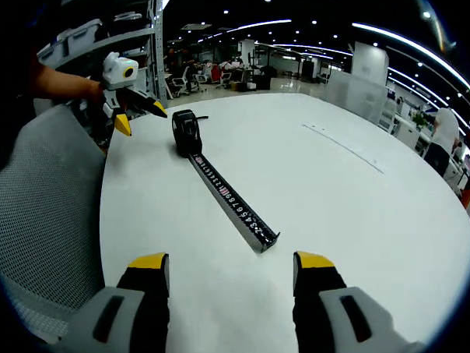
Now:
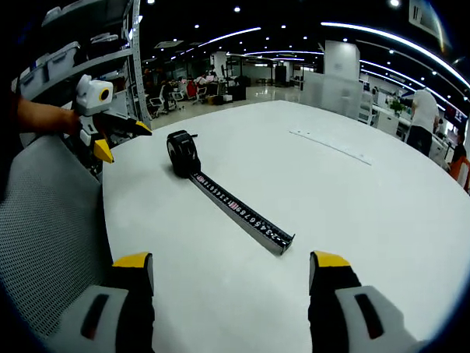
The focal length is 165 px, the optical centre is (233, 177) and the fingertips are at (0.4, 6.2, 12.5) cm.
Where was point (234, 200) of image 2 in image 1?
[226, 186]
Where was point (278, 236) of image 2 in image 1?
[262, 231]
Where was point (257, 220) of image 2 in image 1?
[244, 211]
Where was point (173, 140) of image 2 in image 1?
[176, 118]
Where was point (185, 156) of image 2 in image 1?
[186, 135]
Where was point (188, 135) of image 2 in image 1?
[193, 115]
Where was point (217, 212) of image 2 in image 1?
[208, 196]
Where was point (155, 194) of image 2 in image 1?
[154, 170]
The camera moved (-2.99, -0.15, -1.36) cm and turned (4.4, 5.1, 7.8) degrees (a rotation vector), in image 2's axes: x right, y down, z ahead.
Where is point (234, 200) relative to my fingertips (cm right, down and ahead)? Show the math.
Match in image 1: (226, 186)
Lens distortion: small
Corrected for the turn = (226, 186) rotated by (-4.4, -5.1, -7.8) degrees = (213, 201)
Shift in x = 213 − 234 = -21 px
Pixels from centre = 213 − 233 = -20 px
Depth = (focal length × move right − pixels from centre × move ahead) ÷ shift = (165 × (-2.99) − (-20) × (-1.36)) ÷ (-21) = (-493.35 − 27.2) ÷ (-21) = -520.55 ÷ (-21) = 24.8 cm
Right of the camera = (x − centre x) × depth ÷ focal length = (234 − 233) × 24.8 ÷ 165 = 0.2 cm
Down from the camera = (y − centre y) × depth ÷ focal length = (200 − 177) × 24.8 ÷ 165 = 3.5 cm
Offset = (right, down, depth) − fingertips = (0.2, 3.5, 24.8) − (0.4, 6.2, 12.5) = (-0.2, -2.7, 12.3) cm
Would closing now pinch that exact spot? no
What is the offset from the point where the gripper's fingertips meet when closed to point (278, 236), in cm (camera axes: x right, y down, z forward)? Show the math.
Match in image 1: (262, 231)
Lens distortion: too large to triangulate
Estimated depth ≈ 19.4 cm
Right of the camera ≈ 5.8 cm
Down from the camera ≈ 7.5 cm
Offset = (right, down, depth) − fingertips = (5.8, 7.5, 19.4) − (0.4, 6.2, 12.5) = (5.4, 1.3, 6.9) cm
Would closing now pinch that exact spot? no
